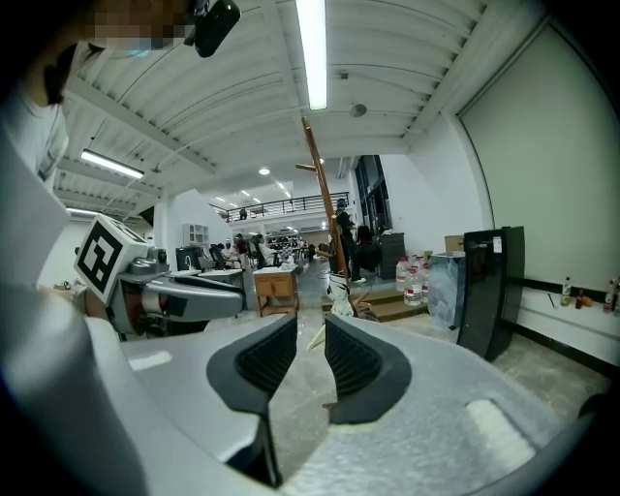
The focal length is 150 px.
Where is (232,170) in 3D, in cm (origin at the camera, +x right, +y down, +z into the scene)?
(-147.4, -137.7, 239.7)

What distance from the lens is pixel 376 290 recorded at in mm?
2233

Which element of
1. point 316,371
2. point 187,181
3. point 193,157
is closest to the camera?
point 316,371

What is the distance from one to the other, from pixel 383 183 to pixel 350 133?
2436 mm

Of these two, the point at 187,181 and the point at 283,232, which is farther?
the point at 283,232

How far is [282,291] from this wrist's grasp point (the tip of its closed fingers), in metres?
2.107

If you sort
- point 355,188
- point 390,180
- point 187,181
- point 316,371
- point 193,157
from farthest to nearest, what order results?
point 355,188
point 390,180
point 187,181
point 193,157
point 316,371

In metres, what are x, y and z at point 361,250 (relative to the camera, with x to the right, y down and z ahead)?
(1.037, 0.120, 2.899)

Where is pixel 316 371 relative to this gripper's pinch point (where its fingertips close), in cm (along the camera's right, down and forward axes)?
(5.4, 103.5, 92.4)

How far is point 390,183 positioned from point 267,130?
2885mm

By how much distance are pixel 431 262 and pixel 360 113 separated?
1.900 metres

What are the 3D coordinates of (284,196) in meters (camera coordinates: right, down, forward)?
(-1.078, -1.970, 5.772)

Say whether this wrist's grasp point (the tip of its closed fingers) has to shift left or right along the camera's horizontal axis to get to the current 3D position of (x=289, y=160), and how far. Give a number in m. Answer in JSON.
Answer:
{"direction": "left", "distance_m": 0.375}

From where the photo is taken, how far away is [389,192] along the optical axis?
325.5 centimetres

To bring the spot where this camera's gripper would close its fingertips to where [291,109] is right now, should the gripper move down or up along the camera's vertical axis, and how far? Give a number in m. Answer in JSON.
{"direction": "up", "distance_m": 1.586}

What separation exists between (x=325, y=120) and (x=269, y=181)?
3.913 meters

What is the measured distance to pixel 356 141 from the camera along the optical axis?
86.53 inches

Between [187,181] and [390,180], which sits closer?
[187,181]

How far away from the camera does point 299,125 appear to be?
5.411 ft

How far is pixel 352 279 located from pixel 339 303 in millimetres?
2344

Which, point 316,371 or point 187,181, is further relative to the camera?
point 187,181

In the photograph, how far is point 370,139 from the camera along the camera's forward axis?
7.133 feet

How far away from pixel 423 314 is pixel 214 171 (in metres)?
4.209

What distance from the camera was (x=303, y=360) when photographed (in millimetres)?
1178

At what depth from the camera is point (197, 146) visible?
1774 millimetres

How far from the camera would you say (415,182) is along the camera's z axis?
2213 millimetres

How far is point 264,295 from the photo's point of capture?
2084mm
